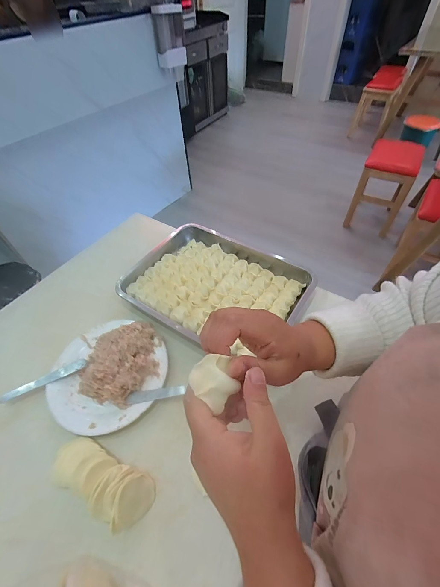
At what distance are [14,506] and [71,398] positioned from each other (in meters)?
0.17

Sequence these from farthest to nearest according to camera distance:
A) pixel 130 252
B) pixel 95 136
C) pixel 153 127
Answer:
pixel 153 127 > pixel 95 136 > pixel 130 252

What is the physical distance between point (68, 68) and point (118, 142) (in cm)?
42.5

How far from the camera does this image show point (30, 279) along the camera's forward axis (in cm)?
95.3

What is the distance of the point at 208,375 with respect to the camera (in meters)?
0.22

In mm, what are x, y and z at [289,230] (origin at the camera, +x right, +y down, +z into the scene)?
(459, -417, 1745)

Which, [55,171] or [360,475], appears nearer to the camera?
[360,475]

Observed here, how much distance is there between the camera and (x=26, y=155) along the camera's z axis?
132.7 cm

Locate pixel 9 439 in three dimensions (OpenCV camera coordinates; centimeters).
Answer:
(-37.4, 26.0, 47.2)

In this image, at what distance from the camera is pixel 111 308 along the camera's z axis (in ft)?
2.10

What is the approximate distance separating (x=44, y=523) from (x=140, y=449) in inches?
6.19

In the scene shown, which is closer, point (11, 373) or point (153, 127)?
point (11, 373)

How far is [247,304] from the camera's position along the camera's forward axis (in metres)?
0.59

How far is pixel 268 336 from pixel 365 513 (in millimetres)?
136

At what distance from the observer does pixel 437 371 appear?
19.5 cm

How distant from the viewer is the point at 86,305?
0.65 meters

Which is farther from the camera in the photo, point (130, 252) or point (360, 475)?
point (130, 252)

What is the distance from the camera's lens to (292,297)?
0.60m

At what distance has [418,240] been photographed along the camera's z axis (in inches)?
50.39

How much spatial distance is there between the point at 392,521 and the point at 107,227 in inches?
76.34

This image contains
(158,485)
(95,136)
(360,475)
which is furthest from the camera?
(95,136)

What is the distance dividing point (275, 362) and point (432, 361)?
0.12 metres

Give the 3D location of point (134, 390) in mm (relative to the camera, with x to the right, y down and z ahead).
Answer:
(-160, 181, 496)
